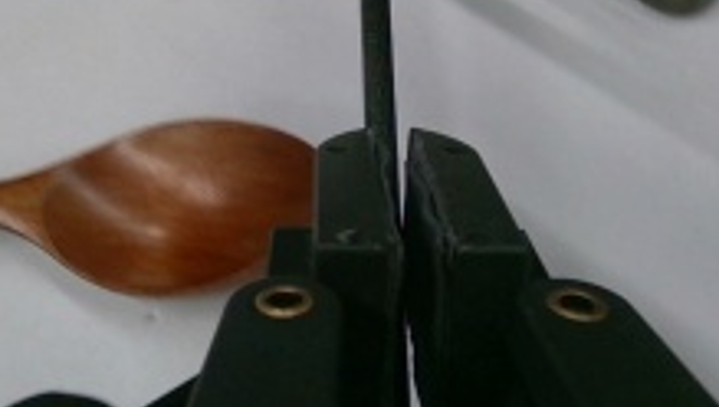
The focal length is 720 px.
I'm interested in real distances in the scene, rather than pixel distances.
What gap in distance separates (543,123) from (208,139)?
7.9 centimetres

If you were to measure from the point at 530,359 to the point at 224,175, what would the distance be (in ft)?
0.34

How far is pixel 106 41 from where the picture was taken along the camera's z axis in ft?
0.62

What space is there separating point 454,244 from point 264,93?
0.12 meters

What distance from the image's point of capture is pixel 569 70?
0.18m

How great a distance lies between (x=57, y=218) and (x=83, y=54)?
0.05 meters

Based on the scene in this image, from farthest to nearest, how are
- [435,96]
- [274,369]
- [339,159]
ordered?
1. [435,96]
2. [339,159]
3. [274,369]

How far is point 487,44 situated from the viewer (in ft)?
0.60

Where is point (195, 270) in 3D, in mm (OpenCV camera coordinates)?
(-35, 14, 152)

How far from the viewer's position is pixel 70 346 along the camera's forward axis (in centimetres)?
15.4

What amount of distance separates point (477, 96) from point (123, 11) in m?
0.10

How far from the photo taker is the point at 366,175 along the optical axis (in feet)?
0.29

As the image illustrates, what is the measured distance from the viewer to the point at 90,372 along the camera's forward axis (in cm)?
15.2

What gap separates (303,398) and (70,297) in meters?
0.12

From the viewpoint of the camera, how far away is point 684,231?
0.16 meters

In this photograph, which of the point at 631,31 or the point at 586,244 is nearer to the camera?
the point at 586,244

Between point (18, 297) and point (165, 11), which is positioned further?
point (165, 11)

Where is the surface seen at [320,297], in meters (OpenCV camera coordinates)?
(-0.004, 0.009, 0.071)

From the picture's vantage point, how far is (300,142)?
156 millimetres

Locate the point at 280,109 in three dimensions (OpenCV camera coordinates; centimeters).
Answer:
(-2.0, -2.4, 17.7)

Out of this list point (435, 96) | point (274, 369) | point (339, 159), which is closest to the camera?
point (274, 369)

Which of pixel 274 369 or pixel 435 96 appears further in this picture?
pixel 435 96

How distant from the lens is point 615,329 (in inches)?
2.70
